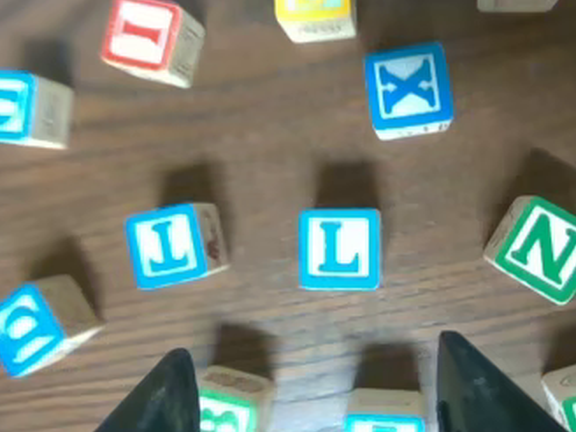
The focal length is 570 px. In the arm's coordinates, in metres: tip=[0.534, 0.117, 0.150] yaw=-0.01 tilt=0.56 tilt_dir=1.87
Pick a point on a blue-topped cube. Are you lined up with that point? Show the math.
Blue-topped cube: pixel (404, 71)
Spot straight below the gripper: (367, 296)
Offset right in the image ≈ 0.017 m
Offset up in the image ≈ 0.088 m
Image right, in the arm's axes = (cos(yaw), sin(yaw)) = (cos(-0.01), sin(-0.01)) = (1.000, -0.010)
Image up, in the arm's axes = (-sin(yaw), cos(yaw)) = (0.010, 1.000)
Move = offset right × image right + offset up × image up = 0.017 × (1.000, -0.010) + 0.088 × (0.010, 1.000) = (0.018, 0.088) m
New position = tip + move = (0.534, 0.117) + (0.018, 0.088) = (0.552, 0.205) m
Length of the move = √(0.018² + 0.088²) = 0.090 m
Lined up (within 0.02 m)? 0.090 ≥ 0.02, so no
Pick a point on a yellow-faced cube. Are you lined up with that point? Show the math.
Yellow-faced cube: pixel (315, 4)
Spot straight below the gripper: (367, 296)
Offset right in the image ≈ -0.017 m
Offset up in the image ≈ 0.117 m
Image right, in the arm's axes = (cos(yaw), sin(yaw)) = (cos(-0.01), sin(-0.01)) = (1.000, -0.010)
Image up, in the arm's axes = (-sin(yaw), cos(yaw)) = (0.010, 1.000)
Move = offset right × image right + offset up × image up = -0.017 × (1.000, -0.010) + 0.117 × (0.010, 1.000) = (-0.016, 0.117) m
New position = tip + move = (0.534, 0.117) + (-0.016, 0.117) = (0.518, 0.234) m
Length of the move = √((-0.016)² + 0.117²) = 0.118 m
Lined up (within 0.02 m)? 0.118 ≥ 0.02, so no
